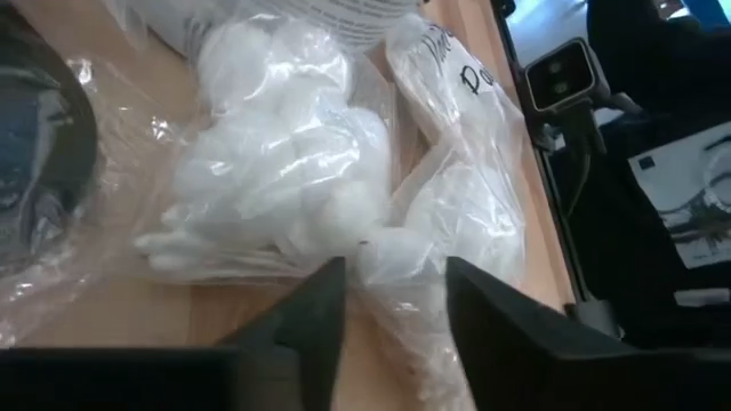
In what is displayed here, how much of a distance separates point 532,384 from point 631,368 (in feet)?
0.07

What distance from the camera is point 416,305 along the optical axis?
0.370ft

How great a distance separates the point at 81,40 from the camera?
104mm

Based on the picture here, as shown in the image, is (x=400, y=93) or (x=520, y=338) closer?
(x=520, y=338)

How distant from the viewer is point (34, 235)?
0.261 feet

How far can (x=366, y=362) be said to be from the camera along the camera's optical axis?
12.9cm

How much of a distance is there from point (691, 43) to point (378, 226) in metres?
0.75

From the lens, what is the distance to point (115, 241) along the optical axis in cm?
9.3

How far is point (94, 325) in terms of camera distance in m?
0.09

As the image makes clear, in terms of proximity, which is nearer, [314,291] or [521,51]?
[314,291]

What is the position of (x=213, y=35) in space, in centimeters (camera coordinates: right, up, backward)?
(-4.2, 4.7, -9.9)

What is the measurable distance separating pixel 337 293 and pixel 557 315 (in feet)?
0.15

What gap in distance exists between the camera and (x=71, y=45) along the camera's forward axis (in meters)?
0.10

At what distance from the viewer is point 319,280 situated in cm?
8.6

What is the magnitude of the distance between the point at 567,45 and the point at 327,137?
24.8 cm

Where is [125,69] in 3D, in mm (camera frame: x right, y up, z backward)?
(-72, 42, -109)

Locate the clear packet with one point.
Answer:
(394,256)

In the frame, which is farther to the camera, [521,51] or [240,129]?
[521,51]
